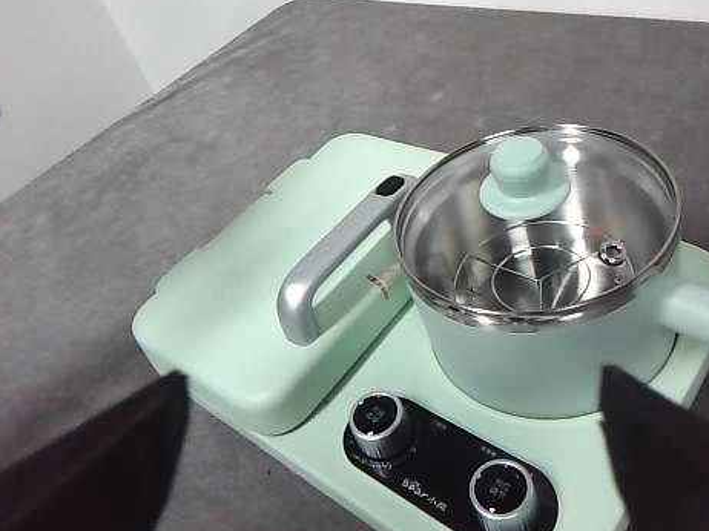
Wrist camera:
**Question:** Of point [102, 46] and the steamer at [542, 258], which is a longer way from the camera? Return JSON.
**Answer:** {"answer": "point [102, 46]"}

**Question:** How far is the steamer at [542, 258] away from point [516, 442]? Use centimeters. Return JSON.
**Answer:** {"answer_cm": 10}

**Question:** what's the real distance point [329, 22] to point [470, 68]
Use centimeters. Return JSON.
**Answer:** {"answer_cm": 31}

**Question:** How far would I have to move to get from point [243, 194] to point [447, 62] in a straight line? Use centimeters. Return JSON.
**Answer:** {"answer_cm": 30}

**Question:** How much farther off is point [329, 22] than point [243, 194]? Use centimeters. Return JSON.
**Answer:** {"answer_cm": 26}

